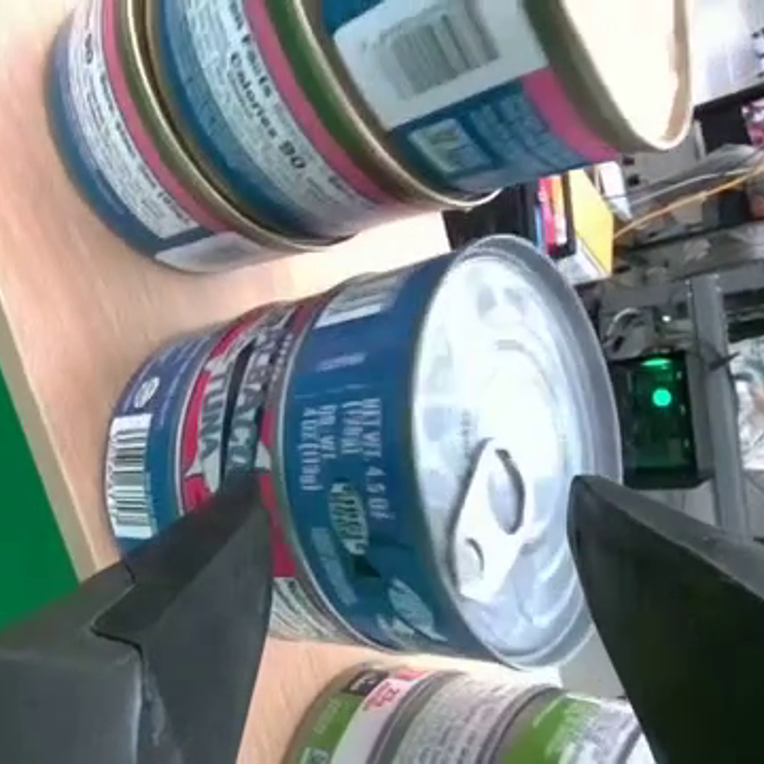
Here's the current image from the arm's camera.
Is the fingertip distance to the lid at (516, 412) shorter than 1 cm? True or false?
=> false
Give the straight-line distance between the blue-labelled tin at (444, 414) and the tool tip. I need it in cm. Number only.
=> 1.4
